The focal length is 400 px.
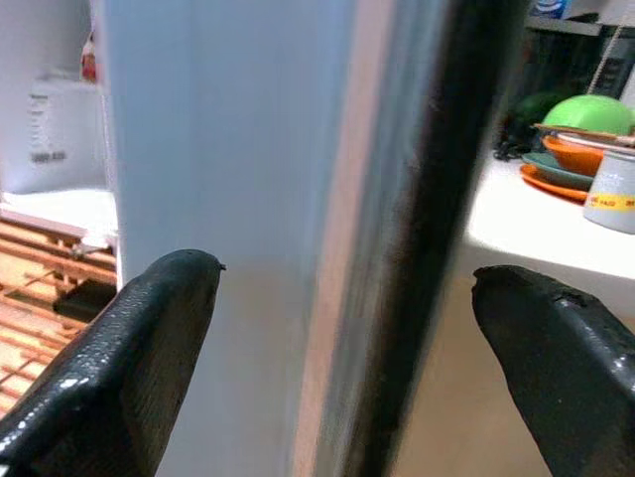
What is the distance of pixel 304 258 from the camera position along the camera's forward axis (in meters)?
0.121

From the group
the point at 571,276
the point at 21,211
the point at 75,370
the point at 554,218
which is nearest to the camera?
the point at 75,370

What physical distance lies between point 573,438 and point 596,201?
1.564 ft

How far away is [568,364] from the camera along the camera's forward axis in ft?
0.226

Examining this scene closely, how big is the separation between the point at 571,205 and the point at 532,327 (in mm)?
525

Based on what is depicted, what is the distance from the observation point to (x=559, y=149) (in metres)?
0.568

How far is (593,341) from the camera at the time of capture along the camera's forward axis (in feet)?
0.211

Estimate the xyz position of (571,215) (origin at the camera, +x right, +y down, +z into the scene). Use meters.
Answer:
(0.297, -0.024, 0.473)

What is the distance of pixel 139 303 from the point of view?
0.221 feet

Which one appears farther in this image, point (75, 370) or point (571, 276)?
point (571, 276)

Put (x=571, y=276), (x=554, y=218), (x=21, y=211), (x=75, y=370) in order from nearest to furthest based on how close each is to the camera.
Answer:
(x=75, y=370) → (x=571, y=276) → (x=554, y=218) → (x=21, y=211)

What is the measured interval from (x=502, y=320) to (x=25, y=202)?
0.750m

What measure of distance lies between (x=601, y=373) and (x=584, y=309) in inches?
0.48

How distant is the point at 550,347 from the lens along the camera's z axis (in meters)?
0.073

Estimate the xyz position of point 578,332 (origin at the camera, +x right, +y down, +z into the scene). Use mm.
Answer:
(43, 16, 67)

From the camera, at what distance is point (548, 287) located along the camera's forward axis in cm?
7.8

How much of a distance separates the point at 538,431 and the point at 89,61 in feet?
2.526

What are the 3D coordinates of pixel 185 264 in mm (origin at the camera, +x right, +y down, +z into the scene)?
(-28, 6, 86)

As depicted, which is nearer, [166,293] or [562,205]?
[166,293]

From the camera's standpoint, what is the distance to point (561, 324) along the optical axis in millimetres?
70

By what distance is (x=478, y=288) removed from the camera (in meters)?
0.099

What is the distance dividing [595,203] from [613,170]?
0.039 m

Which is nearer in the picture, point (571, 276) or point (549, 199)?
point (571, 276)
